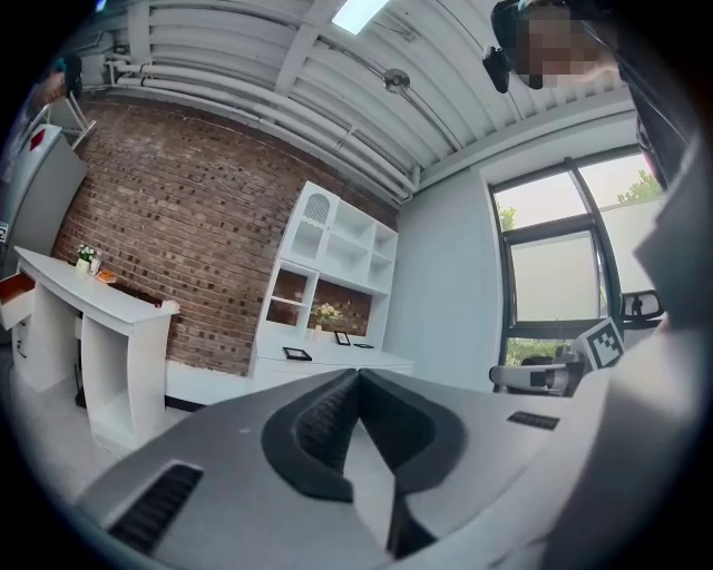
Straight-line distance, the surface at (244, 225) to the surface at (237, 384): 1186 millimeters.
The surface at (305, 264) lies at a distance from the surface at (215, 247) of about 701 millimeters.
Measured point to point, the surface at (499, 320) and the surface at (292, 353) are 1394 millimeters apart.
